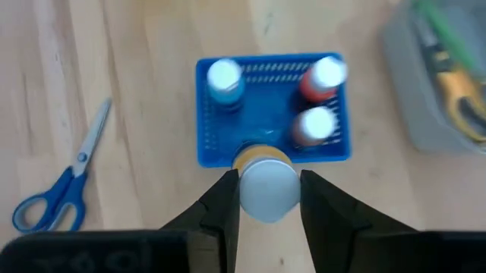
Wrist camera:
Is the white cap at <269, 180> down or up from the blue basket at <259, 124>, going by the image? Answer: down
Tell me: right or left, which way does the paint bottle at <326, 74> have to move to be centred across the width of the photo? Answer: left
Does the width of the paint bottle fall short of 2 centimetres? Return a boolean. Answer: false
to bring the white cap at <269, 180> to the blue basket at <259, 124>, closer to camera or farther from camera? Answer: farther
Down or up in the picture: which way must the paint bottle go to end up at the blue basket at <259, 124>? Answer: down
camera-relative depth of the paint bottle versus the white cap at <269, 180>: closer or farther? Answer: farther
